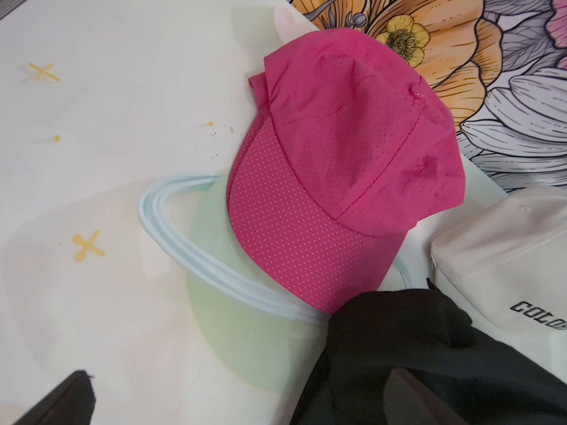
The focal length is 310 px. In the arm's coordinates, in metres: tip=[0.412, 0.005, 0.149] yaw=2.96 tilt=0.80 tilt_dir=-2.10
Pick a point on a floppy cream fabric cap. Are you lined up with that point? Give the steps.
Floppy cream fabric cap: pixel (543, 262)
Going straight down, the gripper lands at: (179, 342)
Gap right in the picture ~ 0.314 m
Gap up in the picture ~ 0.059 m
Picture right, in the arm's axes = (cos(yaw), sin(yaw)) = (cos(2.96), sin(2.96)) = (-0.984, 0.181)
Picture up, in the arm's axes = (-sin(yaw), cos(yaw)) = (-0.181, -0.984)
Move = gap right * picture right + gap up * picture up = 0.314 * (-0.984, 0.181) + 0.059 * (-0.181, -0.984) = (-0.320, -0.001) m
Target = tip + move = (0.412, 0.005) + (-0.320, -0.001) = (0.092, 0.004) m
Distance to move = sqrt((-0.320)**2 + (-0.001)**2) = 0.320 m
Lined up (within 0.02 m)? 0.320 >= 0.02, so no
